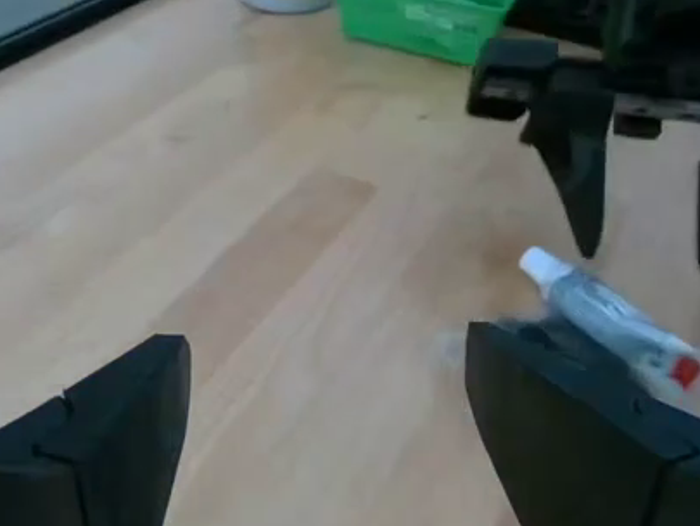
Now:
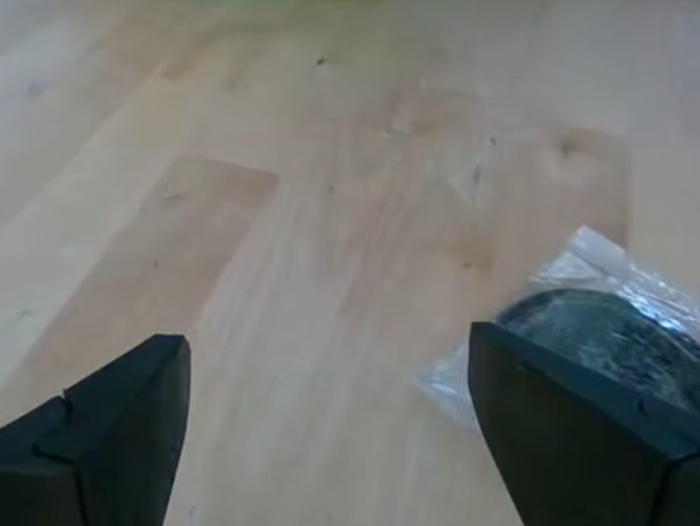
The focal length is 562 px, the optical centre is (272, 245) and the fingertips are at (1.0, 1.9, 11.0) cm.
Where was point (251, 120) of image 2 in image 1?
[366, 150]
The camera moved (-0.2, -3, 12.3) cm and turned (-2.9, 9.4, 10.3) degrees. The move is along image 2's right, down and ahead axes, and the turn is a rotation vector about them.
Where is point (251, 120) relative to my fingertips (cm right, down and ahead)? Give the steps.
In image 1: (366, 150)
Lens distortion: small
With the camera's turn undone = (366, 150) rotated by (2.9, -9.4, -10.3) degrees = (253, 115)
Disparity in y = 115 − 120 = -5 px, too small to triangulate
Depth ≈ 27.1 cm
Right of the camera = (x − centre x) × depth / focal length = (251 − 272) × 27.1 / 562 = -1.0 cm
Down from the camera = (y − centre y) × depth / focal length = (120 − 245) × 27.1 / 562 = -6.0 cm
From the fingertips = (right, down, depth) − fingertips = (-1.0, -6.0, 27.1) − (1.0, 1.9, 11.0) = (-2.0, -7.9, 16.1) cm
Between the fingers? no
